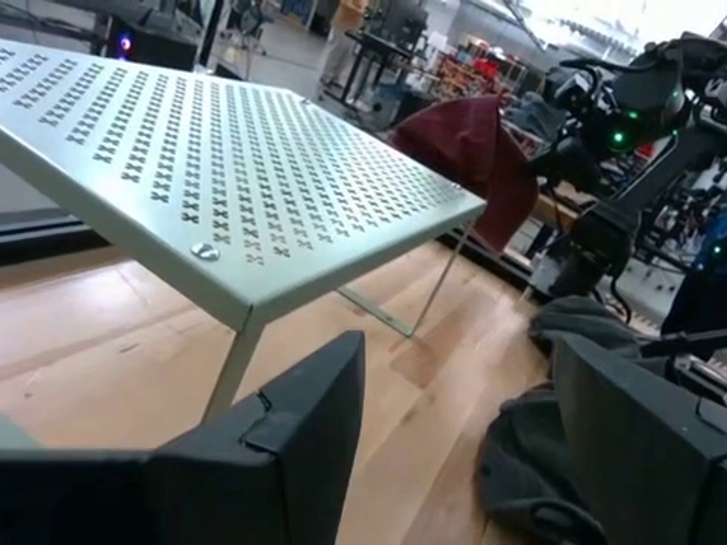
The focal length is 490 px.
Q1. Tell me how to nudge the arm so it's aiming right at the grey cloth at pixel (524, 479). (Unit: mm)
A1. right 72 mm and down 214 mm

Q2. If we only count the gripper's forward direction, how far is the grey cloth at pixel (524, 479) from the fingertips in mm?
A2. 198 mm

